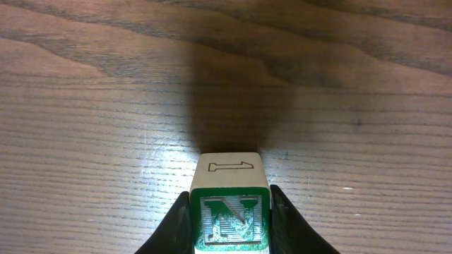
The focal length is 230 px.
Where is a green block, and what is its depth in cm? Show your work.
Position in the image: (229, 209)
Edges: (192, 220), (268, 218)
Apparent size = √((268 − 192)² + (220 − 218)²) = 76 px
True size ≈ 2.8 cm
Depth = focal length × true size ÷ apparent size = 230 × 2.8 ÷ 76 = 8.5 cm
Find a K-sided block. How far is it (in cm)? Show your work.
Position in the image: (229, 190)
Edges: (190, 201), (269, 201)
Apparent size = 269 − 190 = 79 px
True size ≈ 2.8 cm
Depth = focal length × true size ÷ apparent size = 230 × 2.8 ÷ 79 = 8.2 cm
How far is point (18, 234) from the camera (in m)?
0.14
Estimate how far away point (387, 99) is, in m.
0.11
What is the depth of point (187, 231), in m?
0.08
